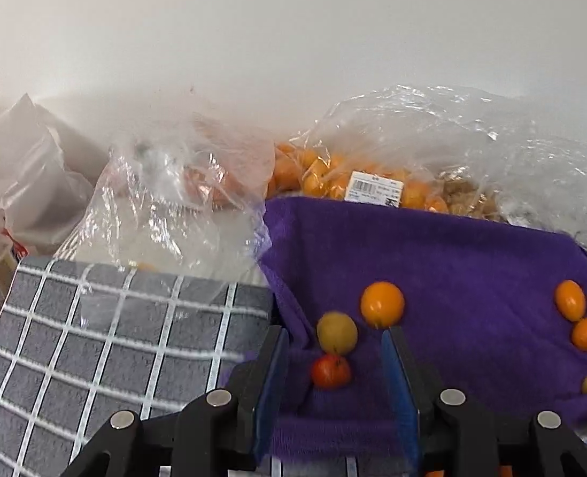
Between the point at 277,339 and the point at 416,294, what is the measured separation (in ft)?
0.593

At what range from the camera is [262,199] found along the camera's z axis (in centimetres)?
27.7

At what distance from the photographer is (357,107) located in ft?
1.112

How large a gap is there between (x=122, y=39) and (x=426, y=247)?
47.6cm

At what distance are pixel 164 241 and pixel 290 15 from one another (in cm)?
29.6

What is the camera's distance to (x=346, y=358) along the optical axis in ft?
0.665

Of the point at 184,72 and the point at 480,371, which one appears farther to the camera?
the point at 184,72

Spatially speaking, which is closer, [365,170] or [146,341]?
[146,341]

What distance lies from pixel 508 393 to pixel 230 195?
27.5 centimetres

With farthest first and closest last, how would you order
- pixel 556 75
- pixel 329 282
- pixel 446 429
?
pixel 556 75, pixel 329 282, pixel 446 429

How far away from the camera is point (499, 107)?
33.8 cm

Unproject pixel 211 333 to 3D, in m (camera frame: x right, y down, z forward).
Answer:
(-0.057, 0.065, 0.215)

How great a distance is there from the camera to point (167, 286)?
238 mm

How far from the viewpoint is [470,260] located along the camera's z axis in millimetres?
287

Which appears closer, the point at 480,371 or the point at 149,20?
the point at 480,371

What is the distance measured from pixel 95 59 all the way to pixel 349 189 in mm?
421

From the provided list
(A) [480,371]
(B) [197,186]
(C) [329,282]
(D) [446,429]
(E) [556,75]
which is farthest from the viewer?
(E) [556,75]

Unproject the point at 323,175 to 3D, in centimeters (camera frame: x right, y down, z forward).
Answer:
(3.2, -6.9, 35.4)

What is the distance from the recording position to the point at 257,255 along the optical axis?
9.01 inches

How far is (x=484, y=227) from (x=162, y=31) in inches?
18.03

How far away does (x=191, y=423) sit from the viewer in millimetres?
67

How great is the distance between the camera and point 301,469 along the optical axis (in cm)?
14.9

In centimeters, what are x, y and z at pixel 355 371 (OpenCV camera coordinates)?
(3.8, 8.6, 19.5)
